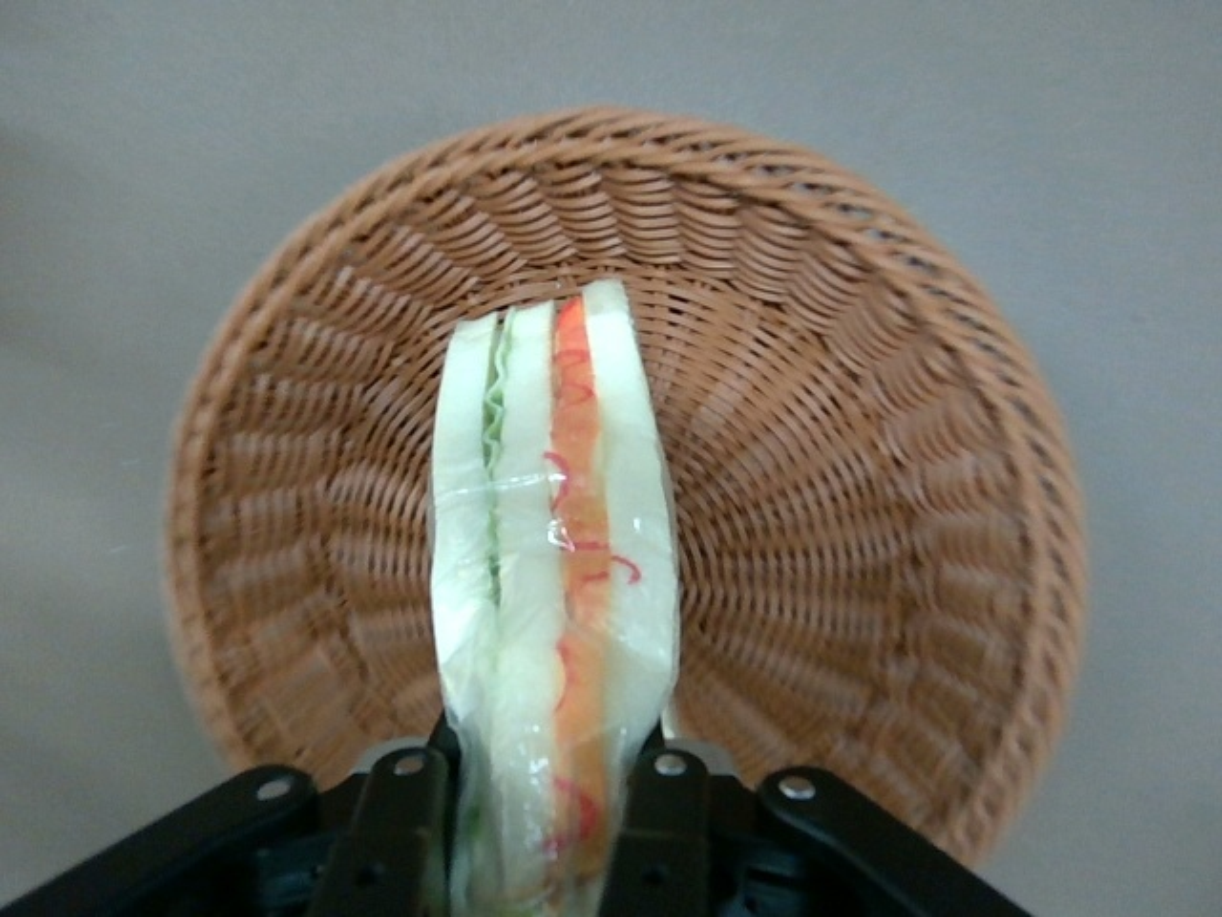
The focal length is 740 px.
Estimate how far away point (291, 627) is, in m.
0.277
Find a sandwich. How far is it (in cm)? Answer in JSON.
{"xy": [556, 575], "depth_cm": 13.9}
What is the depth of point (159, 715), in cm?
32.3
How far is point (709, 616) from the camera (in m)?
0.276
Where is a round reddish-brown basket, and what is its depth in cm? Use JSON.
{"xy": [860, 480], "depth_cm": 25.8}
